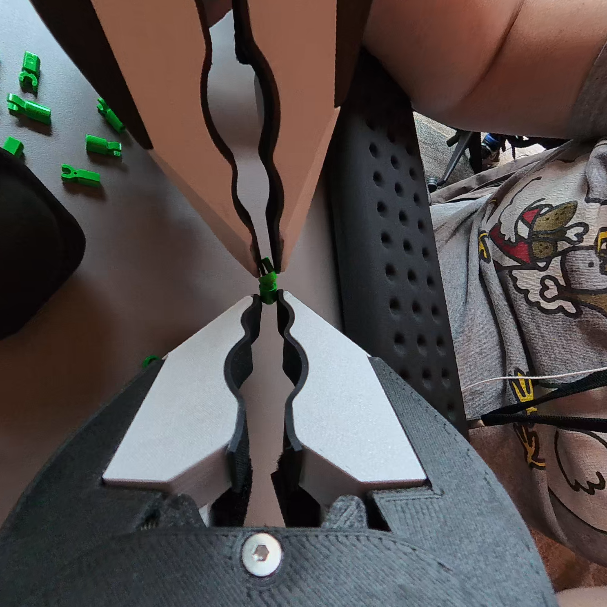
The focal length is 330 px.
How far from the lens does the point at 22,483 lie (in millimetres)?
97

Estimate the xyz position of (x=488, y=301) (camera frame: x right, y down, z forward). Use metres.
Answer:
(0.152, 0.001, 0.296)

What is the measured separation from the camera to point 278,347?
0.576 feet

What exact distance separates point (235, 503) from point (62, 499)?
101 mm

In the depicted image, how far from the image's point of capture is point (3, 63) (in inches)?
5.02

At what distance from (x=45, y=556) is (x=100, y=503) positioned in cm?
1.0

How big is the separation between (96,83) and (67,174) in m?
0.059

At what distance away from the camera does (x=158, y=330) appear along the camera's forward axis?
0.454 ft

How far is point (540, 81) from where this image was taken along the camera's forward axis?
0.278 m

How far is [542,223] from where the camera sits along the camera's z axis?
273 millimetres

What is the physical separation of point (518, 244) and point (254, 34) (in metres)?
0.259

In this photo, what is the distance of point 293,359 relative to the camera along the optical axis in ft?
0.336

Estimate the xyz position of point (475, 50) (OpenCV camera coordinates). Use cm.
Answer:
(12.1, -18.1, 26.8)

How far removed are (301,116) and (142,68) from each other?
1.86 inches

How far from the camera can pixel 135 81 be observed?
0.301 ft

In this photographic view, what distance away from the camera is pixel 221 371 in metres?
0.088

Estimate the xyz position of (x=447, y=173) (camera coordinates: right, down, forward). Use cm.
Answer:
(70.6, -64.2, 180.9)

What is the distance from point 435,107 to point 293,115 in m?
0.248
